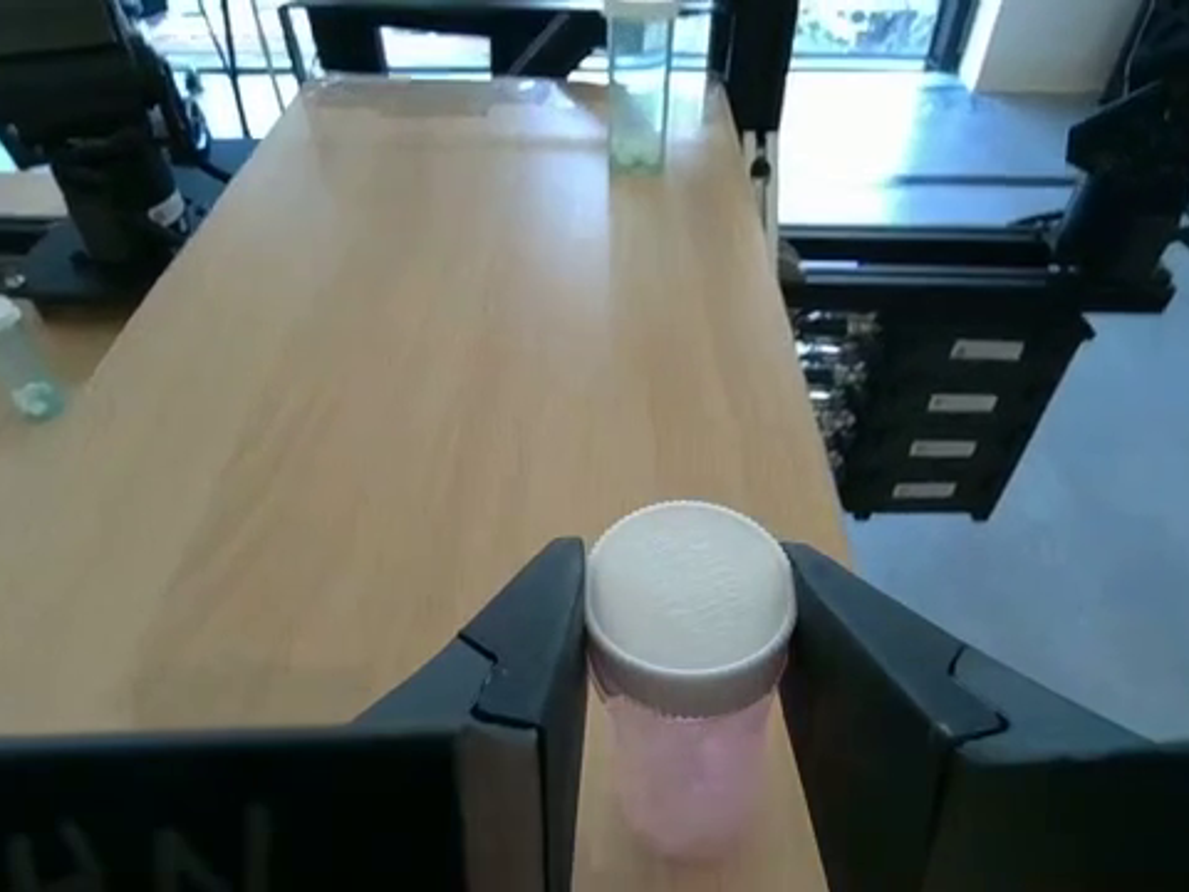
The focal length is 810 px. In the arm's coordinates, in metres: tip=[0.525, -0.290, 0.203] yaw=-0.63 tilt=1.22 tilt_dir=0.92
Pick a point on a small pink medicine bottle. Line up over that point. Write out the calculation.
Small pink medicine bottle: pixel (679, 662)
Where the gripper would land: (690, 593)
Gap right in the image ~ -0.003 m
Gap up in the image ~ -0.017 m
Image right, in the arm's axes = (cos(yaw), sin(yaw)) = (cos(-0.63), sin(-0.63)) = (0.808, -0.589)
Image up, in the arm's axes = (-sin(yaw), cos(yaw)) = (0.589, 0.808)
Move = gap right * image right + gap up * image up = -0.003 * (0.808, -0.589) + (-0.017) * (0.589, 0.808) = (-0.012, -0.012) m
Target = tip + move = (0.525, -0.290) + (-0.012, -0.012) = (0.513, -0.302) m
Distance to move = sqrt((-0.012)**2 + (-0.012)**2) = 0.017 m
Lined up already (within 0.02 m)? 0.017 < 0.02, so yes
